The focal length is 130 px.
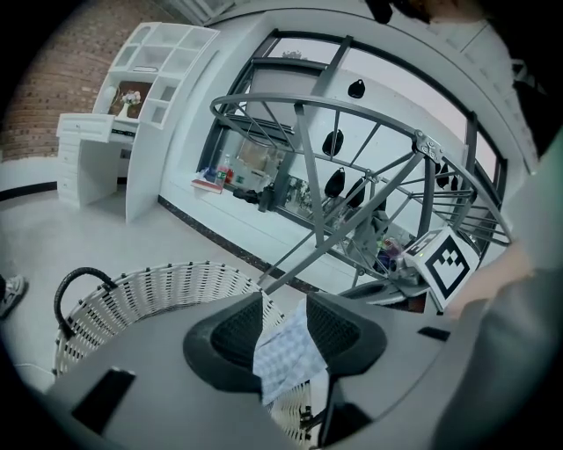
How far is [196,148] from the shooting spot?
110.3 centimetres

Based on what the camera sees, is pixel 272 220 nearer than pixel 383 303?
No

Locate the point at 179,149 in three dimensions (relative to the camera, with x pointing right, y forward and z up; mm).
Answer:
(-965, 966, 722)

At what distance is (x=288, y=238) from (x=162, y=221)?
1087mm

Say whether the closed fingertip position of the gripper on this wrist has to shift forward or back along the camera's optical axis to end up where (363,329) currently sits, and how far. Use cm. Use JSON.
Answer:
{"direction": "back", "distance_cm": 6.2}

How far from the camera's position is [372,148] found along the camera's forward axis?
0.914 metres

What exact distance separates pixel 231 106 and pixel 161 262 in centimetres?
158.5

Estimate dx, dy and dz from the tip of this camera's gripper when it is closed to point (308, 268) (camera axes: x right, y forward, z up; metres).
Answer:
(0.168, 0.772, -0.237)

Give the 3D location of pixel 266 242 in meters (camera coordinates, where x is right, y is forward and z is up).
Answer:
(-0.110, 0.923, -0.111)

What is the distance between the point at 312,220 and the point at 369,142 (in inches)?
33.66

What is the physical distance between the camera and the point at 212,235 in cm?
103.1

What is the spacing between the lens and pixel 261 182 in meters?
1.358

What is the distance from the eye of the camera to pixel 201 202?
100.0 cm

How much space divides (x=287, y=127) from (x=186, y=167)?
104.1 centimetres

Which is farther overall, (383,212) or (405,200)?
(383,212)

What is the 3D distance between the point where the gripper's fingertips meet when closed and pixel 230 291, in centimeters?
27.6

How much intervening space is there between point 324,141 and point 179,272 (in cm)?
124.5

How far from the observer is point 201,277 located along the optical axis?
0.944ft

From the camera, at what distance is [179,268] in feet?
0.782

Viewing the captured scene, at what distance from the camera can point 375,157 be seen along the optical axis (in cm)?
92.4

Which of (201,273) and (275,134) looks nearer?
(201,273)

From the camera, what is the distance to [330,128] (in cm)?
96.6

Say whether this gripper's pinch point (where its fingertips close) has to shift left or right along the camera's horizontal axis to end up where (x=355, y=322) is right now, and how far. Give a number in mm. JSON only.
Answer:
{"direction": "right", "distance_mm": 27}

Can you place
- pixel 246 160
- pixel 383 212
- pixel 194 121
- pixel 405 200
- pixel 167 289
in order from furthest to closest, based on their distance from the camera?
pixel 246 160 → pixel 194 121 → pixel 383 212 → pixel 405 200 → pixel 167 289

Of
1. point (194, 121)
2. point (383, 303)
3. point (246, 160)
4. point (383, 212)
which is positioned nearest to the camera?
point (383, 303)

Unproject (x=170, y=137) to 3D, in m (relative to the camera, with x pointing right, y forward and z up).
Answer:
(-1.115, 0.937, 0.884)

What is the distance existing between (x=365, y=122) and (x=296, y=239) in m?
1.178
